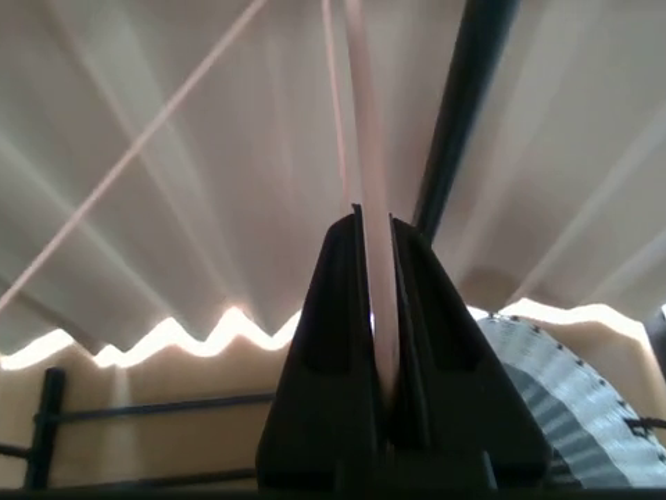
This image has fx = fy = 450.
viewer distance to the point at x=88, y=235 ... 70.9 cm.
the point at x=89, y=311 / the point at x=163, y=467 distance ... 37.5 cm.
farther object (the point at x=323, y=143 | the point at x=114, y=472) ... The point at x=114, y=472.
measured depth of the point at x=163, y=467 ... 98.3 cm.
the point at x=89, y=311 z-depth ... 94.2 cm.
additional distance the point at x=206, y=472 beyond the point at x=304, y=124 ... 42.6 cm.
